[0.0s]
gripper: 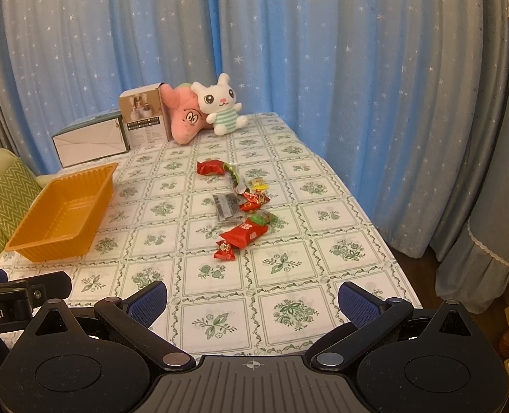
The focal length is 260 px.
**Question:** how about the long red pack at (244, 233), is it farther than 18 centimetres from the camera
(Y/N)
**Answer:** Y.

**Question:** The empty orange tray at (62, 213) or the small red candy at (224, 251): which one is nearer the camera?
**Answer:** The small red candy.

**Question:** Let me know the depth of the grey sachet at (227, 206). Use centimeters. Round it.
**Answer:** 45 centimetres.

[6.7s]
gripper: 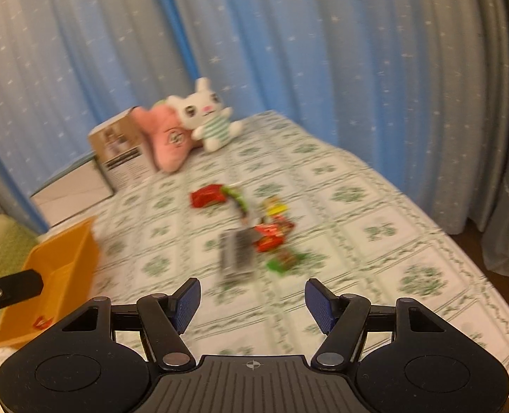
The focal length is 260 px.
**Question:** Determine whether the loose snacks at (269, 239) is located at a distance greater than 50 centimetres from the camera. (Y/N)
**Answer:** N.

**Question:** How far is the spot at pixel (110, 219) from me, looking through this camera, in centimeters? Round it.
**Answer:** 54 centimetres.

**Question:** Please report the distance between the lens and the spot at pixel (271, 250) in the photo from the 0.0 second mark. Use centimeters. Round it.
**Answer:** 39 centimetres.

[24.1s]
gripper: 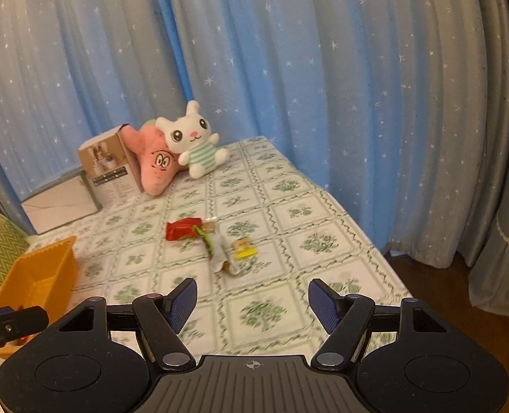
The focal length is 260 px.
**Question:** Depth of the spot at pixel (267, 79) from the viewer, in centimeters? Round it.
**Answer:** 78 centimetres.

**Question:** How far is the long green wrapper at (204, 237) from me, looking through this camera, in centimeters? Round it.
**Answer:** 39 centimetres.

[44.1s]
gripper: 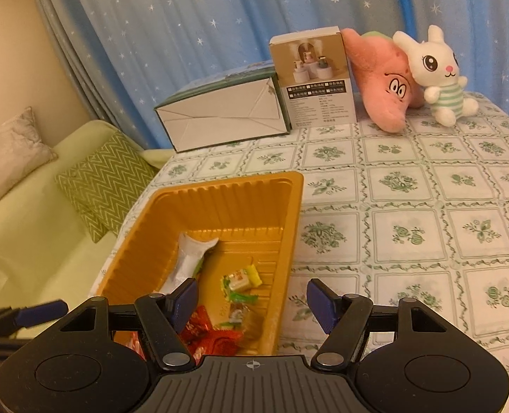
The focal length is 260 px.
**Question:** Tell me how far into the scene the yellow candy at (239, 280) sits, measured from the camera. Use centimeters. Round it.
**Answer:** 27 centimetres.

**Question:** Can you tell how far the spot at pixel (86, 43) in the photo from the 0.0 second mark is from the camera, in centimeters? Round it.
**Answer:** 80 centimetres.

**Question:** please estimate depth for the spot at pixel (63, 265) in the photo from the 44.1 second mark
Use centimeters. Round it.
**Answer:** 99 centimetres.

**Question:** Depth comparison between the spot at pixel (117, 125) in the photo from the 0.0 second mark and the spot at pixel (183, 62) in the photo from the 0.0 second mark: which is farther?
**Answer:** The spot at pixel (183, 62) in the photo from the 0.0 second mark.

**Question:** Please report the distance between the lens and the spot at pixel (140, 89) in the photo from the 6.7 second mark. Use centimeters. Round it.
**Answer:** 80 centimetres.

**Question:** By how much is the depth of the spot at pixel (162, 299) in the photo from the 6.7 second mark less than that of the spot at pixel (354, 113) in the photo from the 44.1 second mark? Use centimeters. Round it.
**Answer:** 36 centimetres.

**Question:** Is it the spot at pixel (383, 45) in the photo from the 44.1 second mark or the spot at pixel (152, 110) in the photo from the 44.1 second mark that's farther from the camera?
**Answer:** The spot at pixel (152, 110) in the photo from the 44.1 second mark.

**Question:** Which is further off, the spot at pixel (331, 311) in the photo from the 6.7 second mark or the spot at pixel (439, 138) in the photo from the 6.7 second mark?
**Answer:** The spot at pixel (439, 138) in the photo from the 6.7 second mark.

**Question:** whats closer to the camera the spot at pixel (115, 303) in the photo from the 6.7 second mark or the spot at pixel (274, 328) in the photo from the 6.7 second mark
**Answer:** The spot at pixel (274, 328) in the photo from the 6.7 second mark.

